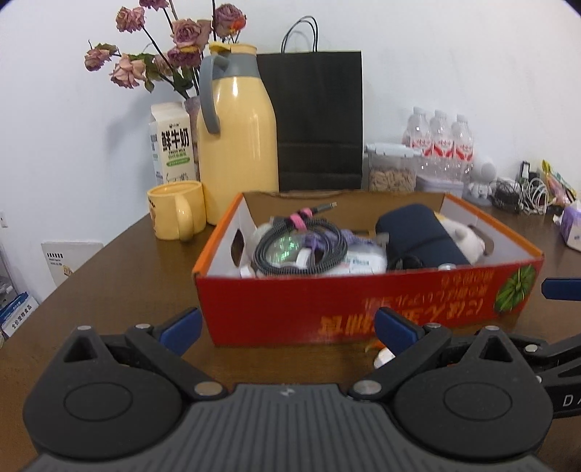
The camera sees the milk carton near (x=171, y=142) at a depth of forty-seven centimetres.
The distance separating the white packet near (x=363, y=260) and the yellow mug near (x=178, y=211) is roughly twenty-six centimetres.
The distance between the lens and the black paper bag near (x=320, y=120) is fifty centimetres.
The z-distance from the camera to the yellow mug near (x=178, y=211) is thirty-six centimetres.
Between the navy pouch near (x=418, y=232) and the nut container near (x=392, y=167), the more distant from the lens is the nut container.
Checking the red cardboard box near (x=363, y=301) against the white packet near (x=363, y=260), the one with less depth is the red cardboard box.
In this photo, of the spot at pixel (x=508, y=143) and the yellow thermos near (x=236, y=134), the one closer to the camera is the yellow thermos near (x=236, y=134).
Of the spot at pixel (x=455, y=51) and the white plush toy near (x=465, y=236), the one sitting further away is the spot at pixel (x=455, y=51).
